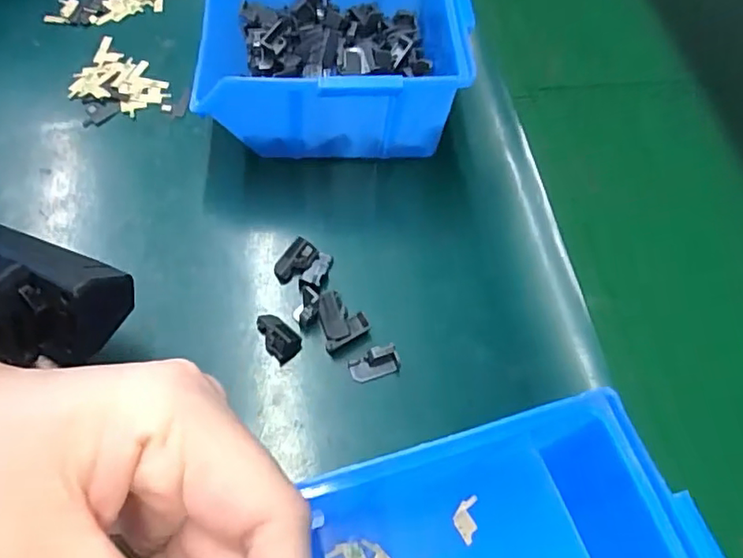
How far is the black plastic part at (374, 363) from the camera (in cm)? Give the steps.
Edges: (348, 371), (398, 356)
Physical size: about 2.3 cm
Apparent size = sqrt((398 - 348)^2 + (371 - 356)^2) = 52 px
Focal length: about 580 px
Distance = focal length * physical size / apparent size = 580 * 2.3 / 52 = 25.7 cm
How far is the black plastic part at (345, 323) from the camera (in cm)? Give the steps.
Edges: (336, 290), (336, 356)
Physical size: about 3.0 cm
Apparent size = 356 - 290 = 66 px
Distance = focal length * physical size / apparent size = 580 * 3.0 / 66 = 26.4 cm
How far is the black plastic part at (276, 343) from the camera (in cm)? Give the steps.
Edges: (257, 317), (296, 356)
Physical size: about 2.5 cm
Apparent size = sqrt((296 - 257)^2 + (356 - 317)^2) = 55 px
Distance = focal length * physical size / apparent size = 580 * 2.5 / 55 = 26.4 cm
